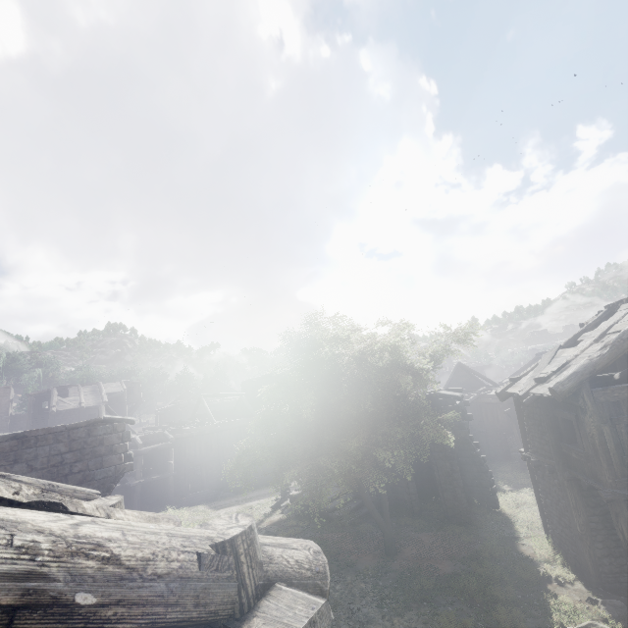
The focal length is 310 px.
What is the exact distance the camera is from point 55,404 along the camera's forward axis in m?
34.8

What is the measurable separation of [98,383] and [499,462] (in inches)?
1823

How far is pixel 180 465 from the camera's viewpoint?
27.9 m

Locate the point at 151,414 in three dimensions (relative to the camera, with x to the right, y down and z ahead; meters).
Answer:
(-39.95, 24.74, 77.25)

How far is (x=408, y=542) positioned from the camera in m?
15.2

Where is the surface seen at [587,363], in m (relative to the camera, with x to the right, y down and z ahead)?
(8.91, 1.62, 10.24)

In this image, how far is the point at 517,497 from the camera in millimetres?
19969

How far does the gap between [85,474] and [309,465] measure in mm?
9001

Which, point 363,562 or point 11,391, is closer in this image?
point 363,562

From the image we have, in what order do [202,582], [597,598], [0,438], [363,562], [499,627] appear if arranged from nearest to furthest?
[202,582] → [499,627] → [597,598] → [0,438] → [363,562]

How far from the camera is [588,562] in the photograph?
10914mm

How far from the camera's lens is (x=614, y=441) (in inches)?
384

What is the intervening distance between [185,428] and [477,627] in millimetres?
26095

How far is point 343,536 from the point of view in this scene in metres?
16.4

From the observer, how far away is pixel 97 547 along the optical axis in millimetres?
1779

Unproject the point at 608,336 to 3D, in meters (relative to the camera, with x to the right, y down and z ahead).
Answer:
(11.11, 0.83, 11.84)

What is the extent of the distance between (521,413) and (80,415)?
41.9m

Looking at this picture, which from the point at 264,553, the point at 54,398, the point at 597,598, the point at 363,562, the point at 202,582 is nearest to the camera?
the point at 202,582

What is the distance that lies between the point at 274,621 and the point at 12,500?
6.32 ft

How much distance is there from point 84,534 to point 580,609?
581 inches

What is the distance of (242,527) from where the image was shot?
2506 millimetres

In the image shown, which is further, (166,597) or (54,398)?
(54,398)

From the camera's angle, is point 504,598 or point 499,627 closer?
point 499,627
